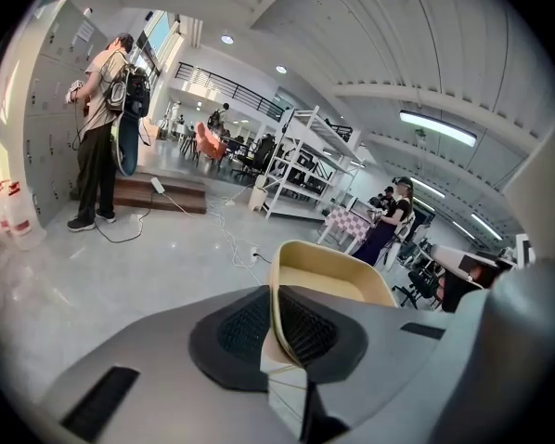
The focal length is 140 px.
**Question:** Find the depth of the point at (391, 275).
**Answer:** about 250 cm

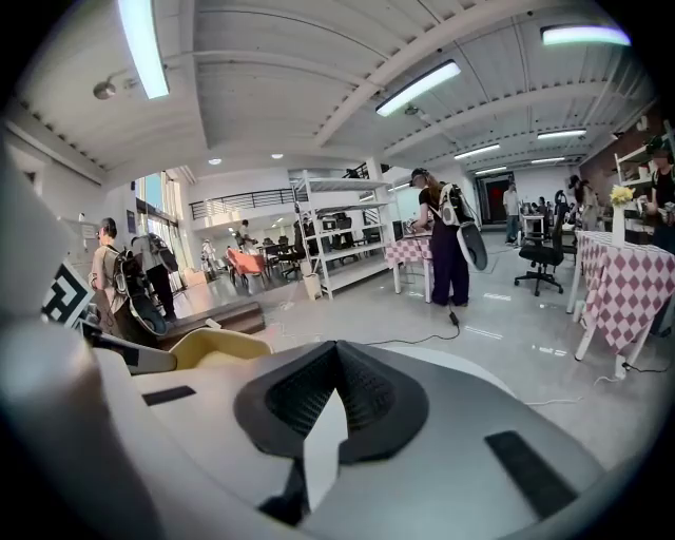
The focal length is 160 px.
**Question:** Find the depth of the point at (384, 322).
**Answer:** about 160 cm

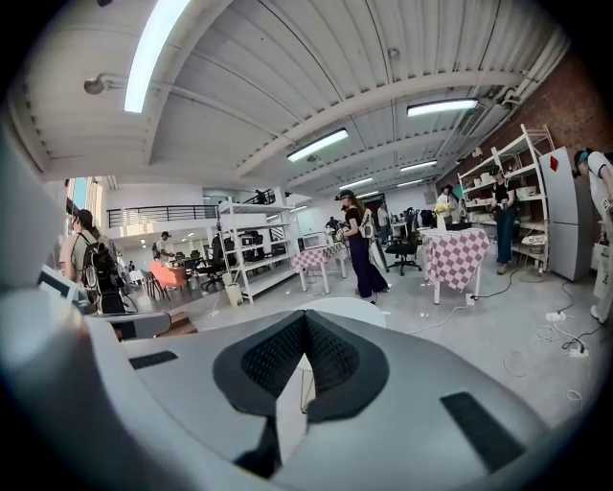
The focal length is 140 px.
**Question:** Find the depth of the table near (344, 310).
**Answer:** about 66 cm

